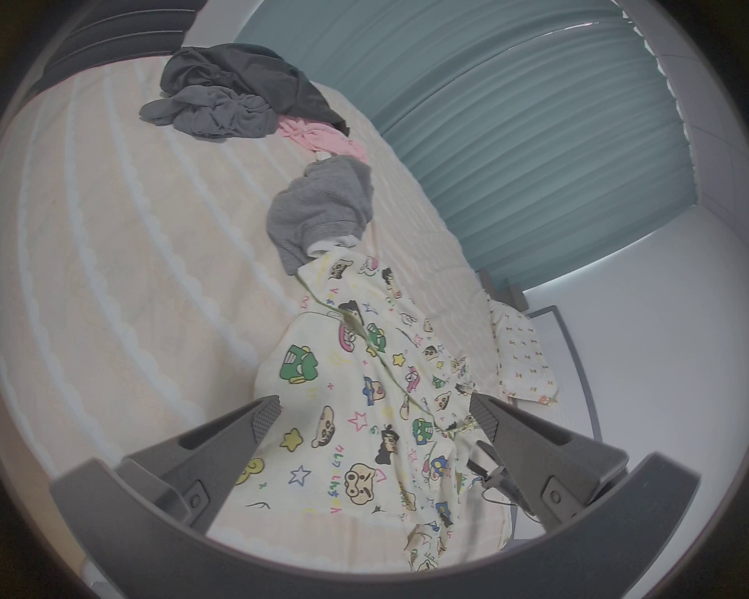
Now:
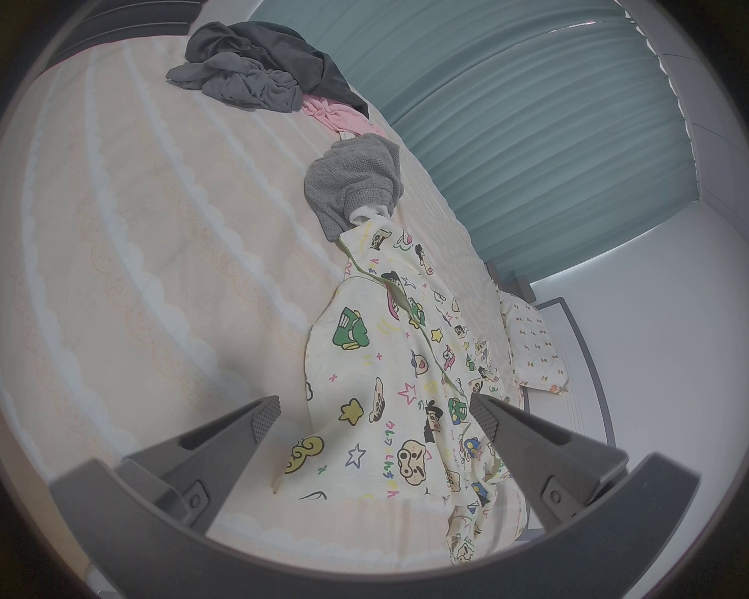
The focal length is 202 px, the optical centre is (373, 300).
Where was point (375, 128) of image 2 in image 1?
[353, 145]
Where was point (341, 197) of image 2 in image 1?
[299, 232]
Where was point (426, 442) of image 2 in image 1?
[379, 465]
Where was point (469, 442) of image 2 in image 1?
[437, 461]
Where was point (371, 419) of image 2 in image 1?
[315, 445]
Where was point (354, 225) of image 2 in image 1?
[312, 258]
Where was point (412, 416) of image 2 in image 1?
[361, 441]
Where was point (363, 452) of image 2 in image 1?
[308, 472]
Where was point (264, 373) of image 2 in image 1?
[219, 404]
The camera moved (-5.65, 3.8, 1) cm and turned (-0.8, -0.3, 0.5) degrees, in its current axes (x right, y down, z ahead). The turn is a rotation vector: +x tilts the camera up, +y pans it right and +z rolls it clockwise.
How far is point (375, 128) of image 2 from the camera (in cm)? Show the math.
Same point in image 1: (353, 145)
Lens distortion: too large to triangulate
Depth ≈ 42.3 cm
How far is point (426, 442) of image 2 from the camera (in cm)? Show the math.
Same point in image 1: (379, 465)
Lens distortion: too large to triangulate
Depth ≈ 22.1 cm
